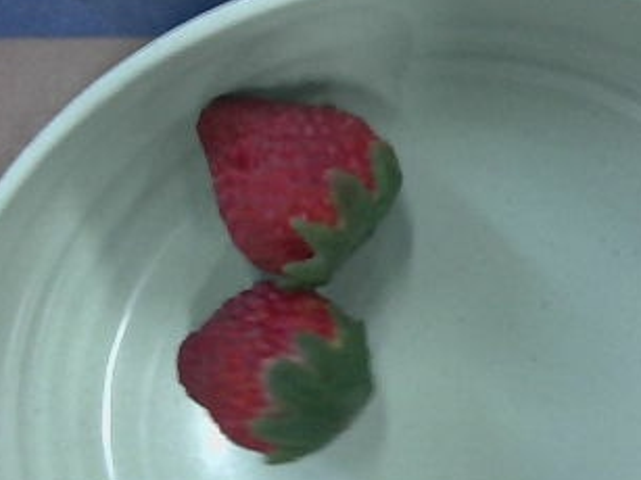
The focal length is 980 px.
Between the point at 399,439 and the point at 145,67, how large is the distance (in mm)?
94

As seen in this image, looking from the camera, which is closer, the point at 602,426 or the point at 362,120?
the point at 362,120

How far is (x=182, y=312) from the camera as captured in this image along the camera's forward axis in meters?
0.190

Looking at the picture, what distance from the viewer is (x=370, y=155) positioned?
160mm

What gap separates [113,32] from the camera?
0.178 m

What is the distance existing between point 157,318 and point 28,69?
0.052m

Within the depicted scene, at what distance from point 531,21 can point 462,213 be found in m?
0.039

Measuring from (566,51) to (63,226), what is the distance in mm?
93

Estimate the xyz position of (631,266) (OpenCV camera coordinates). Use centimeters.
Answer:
(6.0, 0.5, 18.8)

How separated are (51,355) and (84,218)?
30 mm

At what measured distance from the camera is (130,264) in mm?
184

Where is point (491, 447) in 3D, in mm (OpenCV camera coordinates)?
(36, 44, 203)

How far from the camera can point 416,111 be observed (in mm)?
176

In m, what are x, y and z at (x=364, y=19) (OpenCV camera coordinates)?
(0.007, -0.036, 0.161)

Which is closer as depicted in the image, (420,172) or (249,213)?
(249,213)

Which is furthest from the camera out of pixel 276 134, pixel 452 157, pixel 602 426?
pixel 602 426

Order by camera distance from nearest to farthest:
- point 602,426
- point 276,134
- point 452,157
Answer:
1. point 276,134
2. point 452,157
3. point 602,426

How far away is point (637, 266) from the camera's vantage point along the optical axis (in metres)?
0.188

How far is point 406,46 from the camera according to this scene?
0.547ft

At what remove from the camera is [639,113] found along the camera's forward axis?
0.172m

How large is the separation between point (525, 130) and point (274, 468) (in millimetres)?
87

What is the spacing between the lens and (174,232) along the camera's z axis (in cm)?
18.3

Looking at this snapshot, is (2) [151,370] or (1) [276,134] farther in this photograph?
(2) [151,370]
